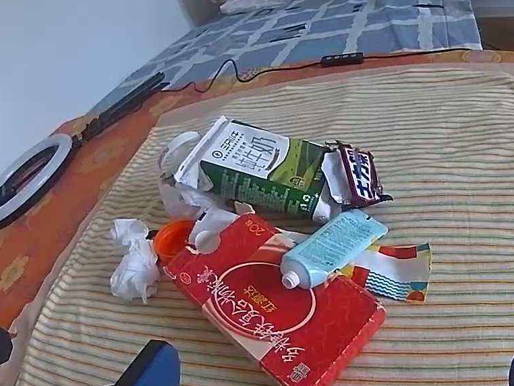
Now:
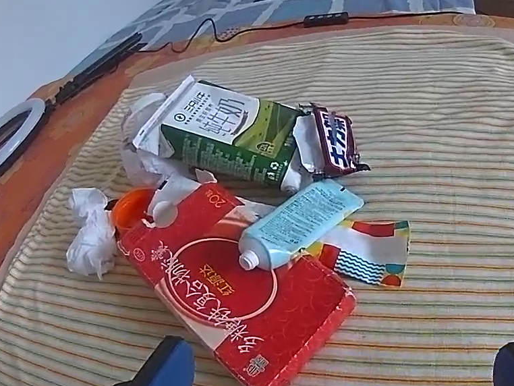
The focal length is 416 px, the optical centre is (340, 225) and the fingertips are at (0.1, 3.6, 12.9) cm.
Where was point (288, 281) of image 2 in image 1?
[325, 298]
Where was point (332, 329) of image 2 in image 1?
[365, 340]
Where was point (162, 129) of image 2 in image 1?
[201, 165]
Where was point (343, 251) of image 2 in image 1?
[372, 272]
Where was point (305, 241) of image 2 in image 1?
[339, 264]
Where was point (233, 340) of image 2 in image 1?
[277, 351]
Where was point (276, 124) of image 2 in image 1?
[306, 160]
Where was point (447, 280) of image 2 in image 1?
[465, 294]
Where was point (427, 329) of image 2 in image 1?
[449, 337]
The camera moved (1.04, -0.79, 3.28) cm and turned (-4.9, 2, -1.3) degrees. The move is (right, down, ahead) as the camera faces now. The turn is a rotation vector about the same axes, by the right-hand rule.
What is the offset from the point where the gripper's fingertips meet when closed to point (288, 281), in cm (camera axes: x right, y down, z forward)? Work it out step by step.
In image 1: (325, 298)
Lens distortion: too large to triangulate
Depth ≈ 23.2 cm
Right of the camera = (x - centre x) × depth / focal length = (288 - 340) × 23.2 / 416 = -2.9 cm
Down from the camera = (y - centre y) × depth / focal length = (281 - 225) × 23.2 / 416 = 3.1 cm
From the fingertips = (right, down, depth) - fingertips = (-2.9, 3.1, 23.2) - (0.1, 3.6, 12.9) = (-3.0, -0.5, 10.3) cm
If I closed now, would that point be between the fingertips? no
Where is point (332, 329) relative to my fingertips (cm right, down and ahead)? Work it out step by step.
In image 1: (365, 340)
Lens distortion: small
Corrected for the turn = (365, 340) rotated by (4.9, -2, 1.3) degrees = (348, 303)
Parallax in y = 303 - 329 = -26 px
Pixels from centre = 303 - 225 = 78 px
Depth = (focal length × move down - pixels from centre × move ahead) / parallax = (416 × (-0.79) - 78 × 3.28) / (-26) = (-328.64 - 255.84) / (-26) = -584.48 / (-26) = 22.5 cm
Right of the camera ≈ -0.4 cm
Down from the camera ≈ 5.8 cm
From the fingertips = (right, down, depth) - fingertips = (-0.4, 5.8, 22.5) - (0.1, 3.6, 12.9) = (-0.5, 2.2, 9.6) cm
If I closed now, would that point be between the fingertips? no
